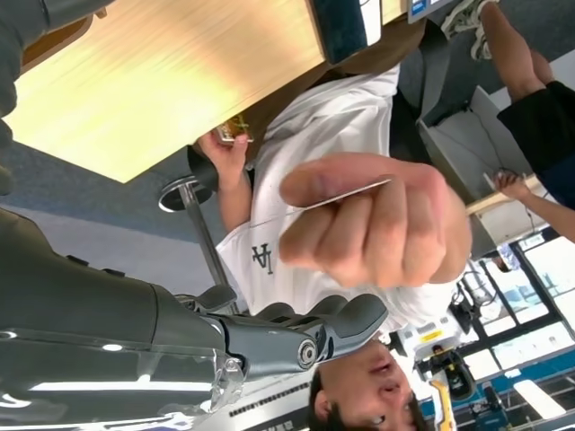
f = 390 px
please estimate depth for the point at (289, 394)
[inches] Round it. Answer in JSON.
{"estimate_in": 232}
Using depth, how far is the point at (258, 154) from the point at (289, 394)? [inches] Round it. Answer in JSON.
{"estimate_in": 230}
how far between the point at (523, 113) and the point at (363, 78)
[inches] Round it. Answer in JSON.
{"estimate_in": 38}
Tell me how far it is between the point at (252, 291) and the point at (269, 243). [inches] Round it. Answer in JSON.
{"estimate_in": 4}
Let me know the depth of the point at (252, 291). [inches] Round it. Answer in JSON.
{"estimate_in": 31}
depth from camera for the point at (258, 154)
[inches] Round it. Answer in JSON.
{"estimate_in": 31}
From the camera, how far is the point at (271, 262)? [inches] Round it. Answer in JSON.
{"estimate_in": 30}
